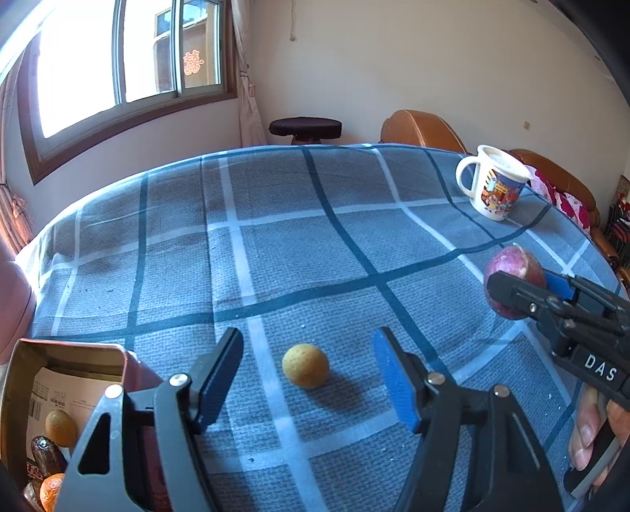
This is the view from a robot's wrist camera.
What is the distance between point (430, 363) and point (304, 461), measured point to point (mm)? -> 101 mm
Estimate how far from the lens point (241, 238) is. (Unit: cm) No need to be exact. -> 22 cm
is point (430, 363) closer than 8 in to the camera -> yes
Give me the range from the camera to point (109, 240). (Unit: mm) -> 200 mm
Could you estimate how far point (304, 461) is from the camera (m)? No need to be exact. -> 0.10 m
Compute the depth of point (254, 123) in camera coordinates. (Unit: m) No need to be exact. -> 1.89 m
